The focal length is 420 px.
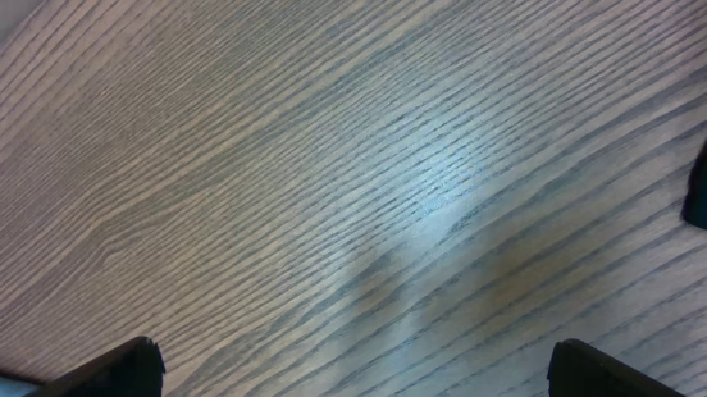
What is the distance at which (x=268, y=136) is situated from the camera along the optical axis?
0.735 feet

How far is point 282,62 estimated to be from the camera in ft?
0.733

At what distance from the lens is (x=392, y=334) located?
200 millimetres

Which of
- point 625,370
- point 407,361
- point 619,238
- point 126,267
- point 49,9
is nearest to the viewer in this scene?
point 625,370

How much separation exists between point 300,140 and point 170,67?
0.094m

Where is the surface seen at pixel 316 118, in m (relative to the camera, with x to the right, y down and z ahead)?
(-0.019, -0.041, 0.217)

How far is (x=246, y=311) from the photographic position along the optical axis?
22.2cm

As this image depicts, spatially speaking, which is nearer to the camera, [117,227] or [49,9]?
[117,227]

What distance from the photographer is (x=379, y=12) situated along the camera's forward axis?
0.210 metres

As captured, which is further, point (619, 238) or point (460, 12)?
point (460, 12)

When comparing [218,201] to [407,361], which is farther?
[218,201]

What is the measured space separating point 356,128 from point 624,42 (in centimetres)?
12.4

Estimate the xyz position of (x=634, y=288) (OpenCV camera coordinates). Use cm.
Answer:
(11.9, 3.8, 17.3)

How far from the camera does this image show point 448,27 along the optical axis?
20.0 centimetres

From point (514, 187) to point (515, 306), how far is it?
0.054 m

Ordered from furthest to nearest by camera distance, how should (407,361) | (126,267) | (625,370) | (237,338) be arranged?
(126,267), (237,338), (407,361), (625,370)

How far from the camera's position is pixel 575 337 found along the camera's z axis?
0.585 ft

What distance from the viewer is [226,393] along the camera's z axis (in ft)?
0.734

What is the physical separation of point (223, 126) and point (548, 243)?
6.96 inches

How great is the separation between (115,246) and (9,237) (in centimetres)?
8.8

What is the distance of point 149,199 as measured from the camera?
243mm

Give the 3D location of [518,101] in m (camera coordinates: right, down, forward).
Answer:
(0.075, -0.044, 0.190)

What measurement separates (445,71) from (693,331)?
0.502 ft
